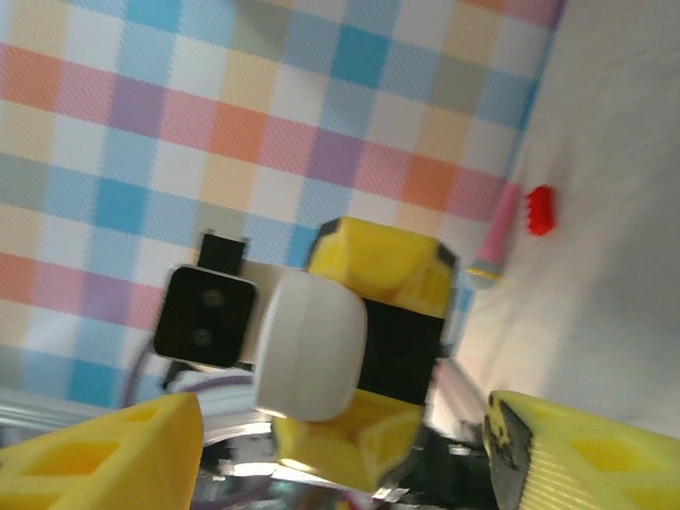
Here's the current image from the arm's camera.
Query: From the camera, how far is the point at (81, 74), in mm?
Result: The depth is 691 mm.
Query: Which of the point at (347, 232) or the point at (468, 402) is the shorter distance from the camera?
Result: The point at (347, 232) is nearer.
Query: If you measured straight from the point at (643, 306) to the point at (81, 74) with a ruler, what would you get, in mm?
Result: That's roughly 849 mm.
